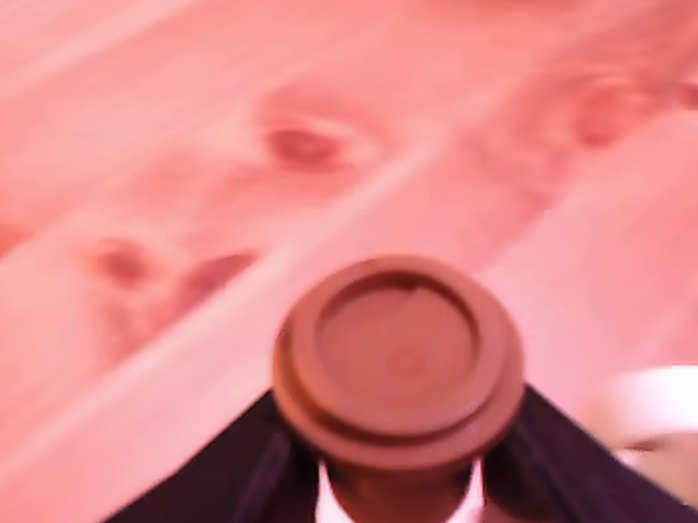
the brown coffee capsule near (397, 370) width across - 3 cm.
